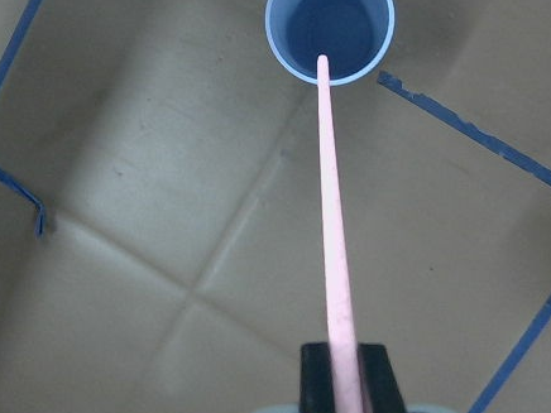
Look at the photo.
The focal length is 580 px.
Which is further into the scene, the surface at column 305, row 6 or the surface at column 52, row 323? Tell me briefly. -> The surface at column 52, row 323 is more distant.
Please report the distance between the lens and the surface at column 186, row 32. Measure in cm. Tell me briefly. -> Its depth is about 46.0cm.
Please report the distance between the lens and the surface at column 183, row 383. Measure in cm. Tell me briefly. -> The surface at column 183, row 383 sits about 51.3cm away.
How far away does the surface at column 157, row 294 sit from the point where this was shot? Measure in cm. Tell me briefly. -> Roughly 50.3cm.
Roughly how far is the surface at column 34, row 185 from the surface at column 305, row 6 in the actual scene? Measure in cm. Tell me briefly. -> The distance is about 27.6cm.
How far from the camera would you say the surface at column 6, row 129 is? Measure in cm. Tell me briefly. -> That's 50.2cm.
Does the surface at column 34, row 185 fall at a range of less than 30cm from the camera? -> no
